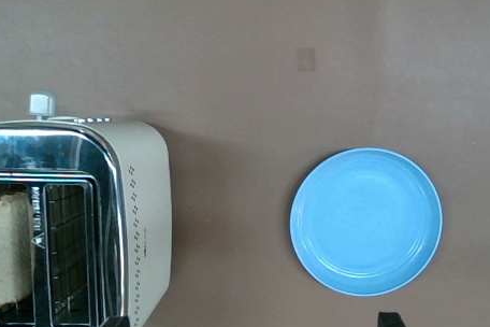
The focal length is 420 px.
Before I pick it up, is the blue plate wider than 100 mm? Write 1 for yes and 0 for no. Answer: 1
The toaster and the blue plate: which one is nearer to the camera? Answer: the toaster
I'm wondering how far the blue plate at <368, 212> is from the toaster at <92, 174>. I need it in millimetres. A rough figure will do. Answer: 343 mm
